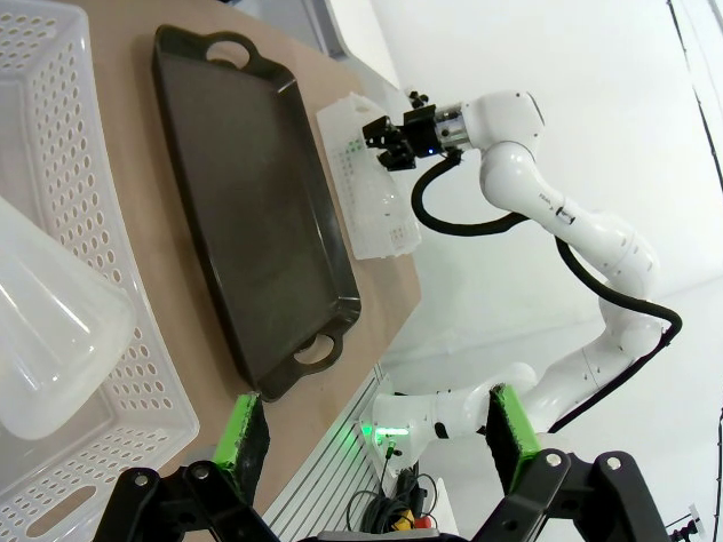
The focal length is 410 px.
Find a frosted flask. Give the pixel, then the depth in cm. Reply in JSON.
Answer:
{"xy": [44, 341], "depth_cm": 14.4}

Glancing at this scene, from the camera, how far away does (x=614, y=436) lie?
1.56 meters

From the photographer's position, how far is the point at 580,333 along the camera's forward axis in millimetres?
1643

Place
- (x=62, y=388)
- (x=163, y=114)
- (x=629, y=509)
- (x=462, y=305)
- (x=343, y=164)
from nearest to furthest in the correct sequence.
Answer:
(x=629, y=509) → (x=62, y=388) → (x=163, y=114) → (x=343, y=164) → (x=462, y=305)

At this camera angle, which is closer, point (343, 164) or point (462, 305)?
point (343, 164)

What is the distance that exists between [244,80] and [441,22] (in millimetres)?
1287

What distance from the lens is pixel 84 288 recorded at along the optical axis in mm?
173

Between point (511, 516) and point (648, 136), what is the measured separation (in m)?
1.75

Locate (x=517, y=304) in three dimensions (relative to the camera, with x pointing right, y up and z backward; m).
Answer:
(0.680, -0.146, -1.717)

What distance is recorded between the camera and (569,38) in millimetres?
1289

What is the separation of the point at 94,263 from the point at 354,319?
1.350 feet

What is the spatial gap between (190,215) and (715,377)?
6.979ft

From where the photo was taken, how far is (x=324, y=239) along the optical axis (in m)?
0.60

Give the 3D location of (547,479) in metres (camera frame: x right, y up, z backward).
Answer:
(0.044, -0.050, -0.083)

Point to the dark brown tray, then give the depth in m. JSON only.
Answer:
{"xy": [247, 202], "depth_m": 0.450}

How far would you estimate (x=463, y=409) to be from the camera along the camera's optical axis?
0.92 meters

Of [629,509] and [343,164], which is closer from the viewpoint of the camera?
[629,509]

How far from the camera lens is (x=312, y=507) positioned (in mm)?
687

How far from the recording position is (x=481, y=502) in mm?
1647
